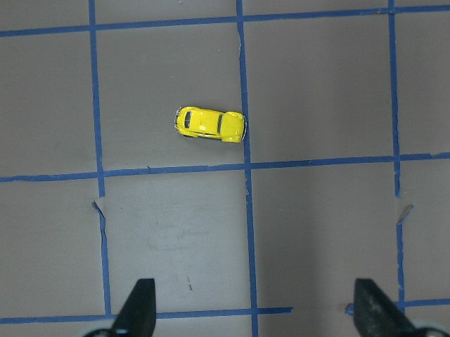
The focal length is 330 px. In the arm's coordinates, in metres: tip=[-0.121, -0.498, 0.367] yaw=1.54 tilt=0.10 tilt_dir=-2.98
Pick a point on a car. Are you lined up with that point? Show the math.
Car: pixel (195, 122)
Spot straight below the gripper: (239, 202)
Gap right in the picture ≈ -0.066 m
Gap up in the picture ≈ 0.126 m
Picture right, in the arm's axes = (cos(yaw), sin(yaw)) = (cos(1.54), sin(1.54)) = (0.031, 1.000)
Picture up, in the arm's axes = (-sin(yaw), cos(yaw)) = (-1.000, 0.031)
Move = gap right * picture right + gap up * picture up = -0.066 * (0.031, 1.000) + 0.126 * (-1.000, 0.031) = (-0.128, -0.062) m
New position = tip + move = (-0.121, -0.498) + (-0.128, -0.062) = (-0.249, -0.560) m
Distance to move = sqrt((-0.128)^2 + (-0.062)^2) = 0.142 m
Lined up (within 0.02 m)? 0.142 >= 0.02, so no
